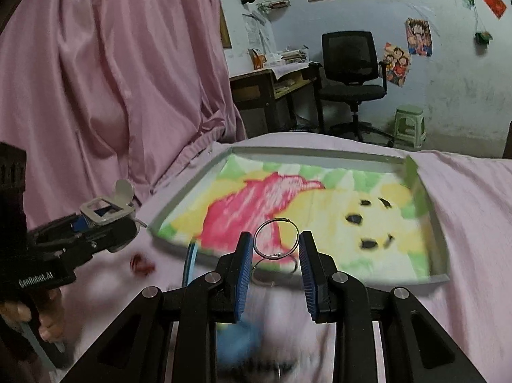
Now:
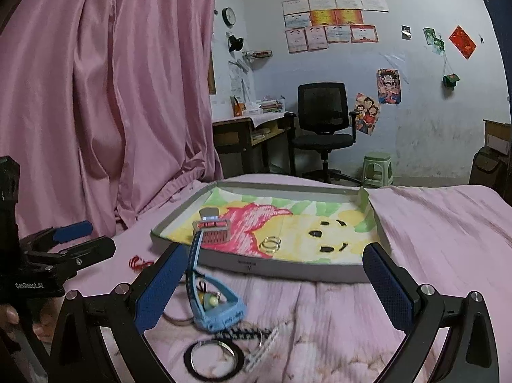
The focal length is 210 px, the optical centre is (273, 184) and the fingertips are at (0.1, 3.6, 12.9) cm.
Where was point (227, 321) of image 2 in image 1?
[238, 354]
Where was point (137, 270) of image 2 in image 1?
[139, 274]
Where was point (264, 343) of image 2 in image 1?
[281, 381]
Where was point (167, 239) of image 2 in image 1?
[166, 233]
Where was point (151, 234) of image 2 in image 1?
[148, 228]
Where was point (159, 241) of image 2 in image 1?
[155, 238]
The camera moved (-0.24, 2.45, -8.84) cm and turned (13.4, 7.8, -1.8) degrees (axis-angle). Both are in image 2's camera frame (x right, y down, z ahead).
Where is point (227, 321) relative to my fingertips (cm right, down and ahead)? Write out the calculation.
In image 1: (238, 354)
Lens distortion: too large to triangulate
Depth: about 17.2 cm
Right of the camera: about -4.5 cm
Down from the camera: about 13.6 cm
From the fingertips = (right, down, depth) - fingertips = (-4.5, 13.6, 17.2) - (0.1, 3.6, 12.9) = (-4.6, 10.0, 4.3) cm
Between the fingers? no
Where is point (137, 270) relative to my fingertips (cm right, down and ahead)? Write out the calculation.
In image 1: (139, 274)
Lens distortion: noticeable, but triangulation still works here
Corrected for the turn = (139, 274) rotated by (-13.4, -7.8, 1.8) degrees = (64, 350)
Shift in y = 350 - 270 = 80 px
Pixels from centre = 350 - 184 = 166 px
Depth = (focal length * move down - pixels from centre * move ahead) / shift = (210 * 2.45 - 166 * (-8.84)) / 80 = (514.5 - (-1467.44)) / 80 = 1981.94 / 80 = 24.8 cm
Right of the camera: about -20.4 cm
Down from the camera: about 12.9 cm
From the fingertips = (right, down, depth) - fingertips = (-20.4, 12.9, 24.8) - (0.1, 3.6, 12.9) = (-20.5, 9.3, 11.9) cm
Between the fingers? no
